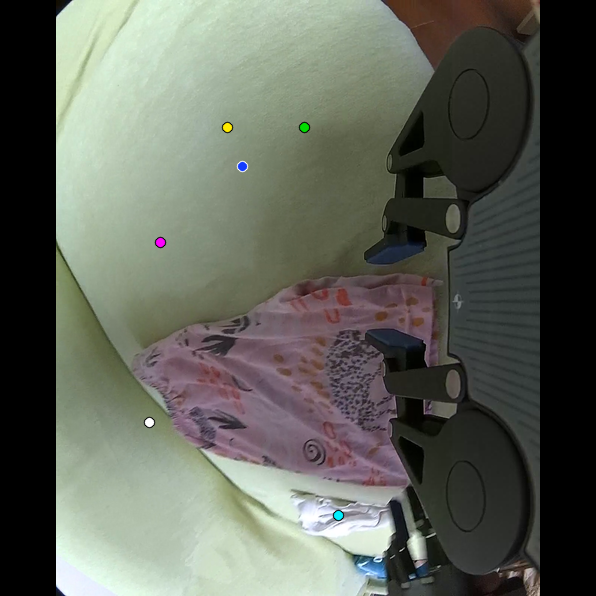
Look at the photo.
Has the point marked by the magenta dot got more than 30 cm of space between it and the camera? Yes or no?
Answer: No
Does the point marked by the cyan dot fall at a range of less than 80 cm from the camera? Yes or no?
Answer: Yes
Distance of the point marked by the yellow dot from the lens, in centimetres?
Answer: 14.2
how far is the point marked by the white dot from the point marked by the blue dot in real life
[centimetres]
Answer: 43.7
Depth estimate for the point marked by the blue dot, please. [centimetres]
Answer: 15.2
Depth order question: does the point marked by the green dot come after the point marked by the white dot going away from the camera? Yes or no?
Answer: No
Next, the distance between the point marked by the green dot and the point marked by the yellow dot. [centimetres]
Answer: 5.0
